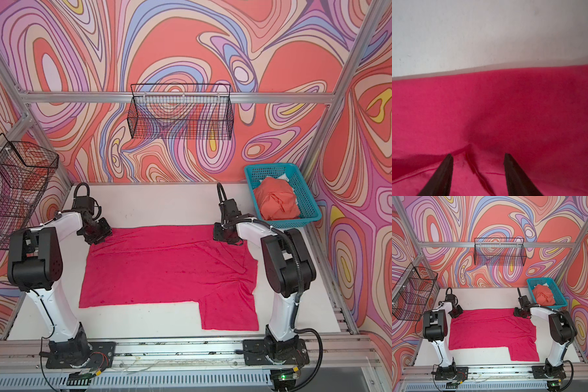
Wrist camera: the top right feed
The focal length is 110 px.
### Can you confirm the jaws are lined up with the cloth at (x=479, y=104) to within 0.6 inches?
no

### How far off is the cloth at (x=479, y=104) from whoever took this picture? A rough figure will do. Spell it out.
four inches

